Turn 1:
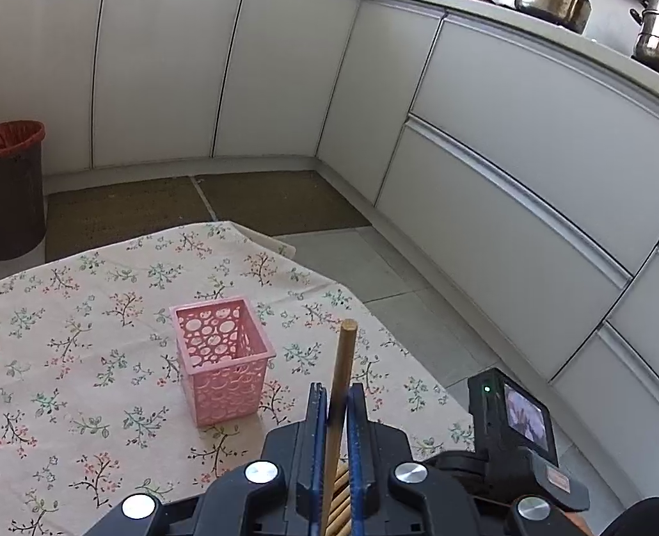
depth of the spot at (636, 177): 57 centimetres
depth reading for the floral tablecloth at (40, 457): 27 centimetres
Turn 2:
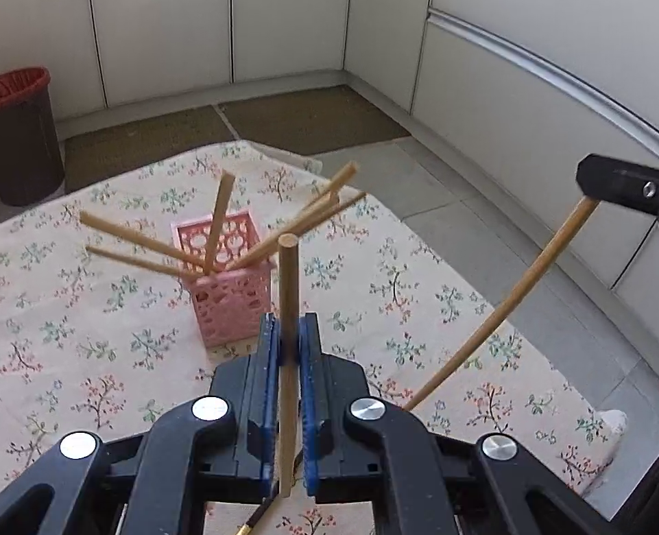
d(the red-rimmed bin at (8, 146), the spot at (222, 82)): 70 centimetres
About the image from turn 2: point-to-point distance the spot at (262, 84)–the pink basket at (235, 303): 114 centimetres
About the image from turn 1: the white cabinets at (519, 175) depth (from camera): 80 centimetres
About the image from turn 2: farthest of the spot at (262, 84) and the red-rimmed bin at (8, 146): the spot at (262, 84)
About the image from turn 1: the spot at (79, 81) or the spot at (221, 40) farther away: the spot at (221, 40)
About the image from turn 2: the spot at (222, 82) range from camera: 122 centimetres
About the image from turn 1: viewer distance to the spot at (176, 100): 106 centimetres
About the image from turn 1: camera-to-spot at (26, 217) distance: 78 centimetres
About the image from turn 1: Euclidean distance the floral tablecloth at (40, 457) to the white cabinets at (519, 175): 96 centimetres
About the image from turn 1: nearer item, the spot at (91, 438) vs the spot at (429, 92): the spot at (91, 438)
